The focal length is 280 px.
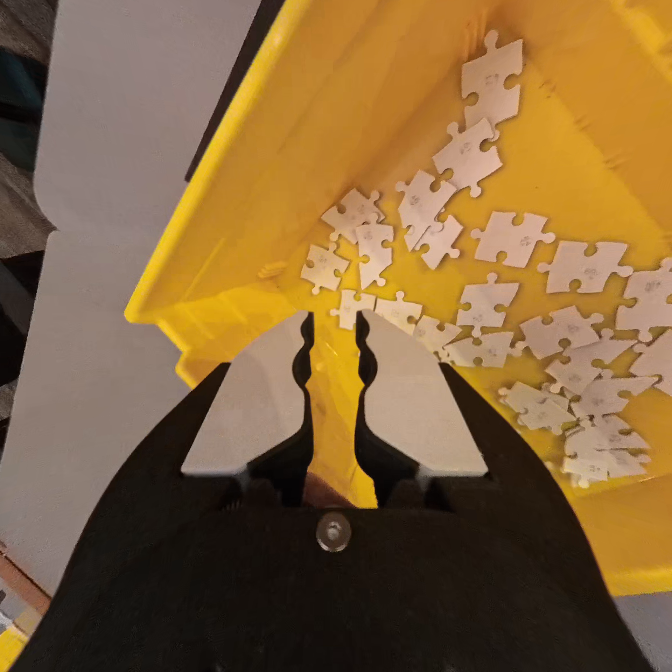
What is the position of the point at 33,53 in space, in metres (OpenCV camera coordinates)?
(-1.031, -0.965, 0.961)

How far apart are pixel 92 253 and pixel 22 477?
619 mm

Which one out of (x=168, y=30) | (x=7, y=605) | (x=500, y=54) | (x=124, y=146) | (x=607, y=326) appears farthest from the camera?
(x=7, y=605)

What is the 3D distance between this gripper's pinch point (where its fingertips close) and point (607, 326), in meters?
0.15

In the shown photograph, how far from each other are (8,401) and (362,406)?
2.62m

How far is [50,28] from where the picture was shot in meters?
0.92

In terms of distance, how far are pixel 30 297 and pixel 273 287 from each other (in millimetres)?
484

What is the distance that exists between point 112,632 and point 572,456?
23.8 centimetres

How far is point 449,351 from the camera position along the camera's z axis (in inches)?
7.36

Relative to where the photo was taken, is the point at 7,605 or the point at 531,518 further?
the point at 7,605

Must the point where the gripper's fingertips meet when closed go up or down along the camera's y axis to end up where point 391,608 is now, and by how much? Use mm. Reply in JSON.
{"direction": "down", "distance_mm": 50}

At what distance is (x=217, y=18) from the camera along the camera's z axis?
0.17m

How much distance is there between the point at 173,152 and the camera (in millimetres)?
206

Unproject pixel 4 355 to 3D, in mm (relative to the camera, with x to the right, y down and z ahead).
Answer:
(-721, 42, 613)

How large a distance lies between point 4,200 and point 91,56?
69.31 inches

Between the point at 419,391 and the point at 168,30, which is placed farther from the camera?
the point at 168,30

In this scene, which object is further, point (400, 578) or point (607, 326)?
point (607, 326)

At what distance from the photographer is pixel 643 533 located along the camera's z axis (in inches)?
6.32

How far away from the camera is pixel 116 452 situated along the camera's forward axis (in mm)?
410

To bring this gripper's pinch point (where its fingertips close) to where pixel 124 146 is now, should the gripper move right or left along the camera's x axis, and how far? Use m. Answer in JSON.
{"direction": "left", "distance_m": 0.164}

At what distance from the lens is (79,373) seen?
36.7 centimetres

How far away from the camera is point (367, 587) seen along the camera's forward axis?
4.3cm

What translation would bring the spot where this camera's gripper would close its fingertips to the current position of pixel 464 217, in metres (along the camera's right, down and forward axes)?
(0.072, -0.057, 0.016)

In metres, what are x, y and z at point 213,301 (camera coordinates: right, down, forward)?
(-0.072, -0.020, 0.167)

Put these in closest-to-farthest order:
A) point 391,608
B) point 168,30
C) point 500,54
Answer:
1. point 391,608
2. point 500,54
3. point 168,30

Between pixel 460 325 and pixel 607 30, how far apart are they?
12.9 cm

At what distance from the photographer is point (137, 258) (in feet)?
0.84
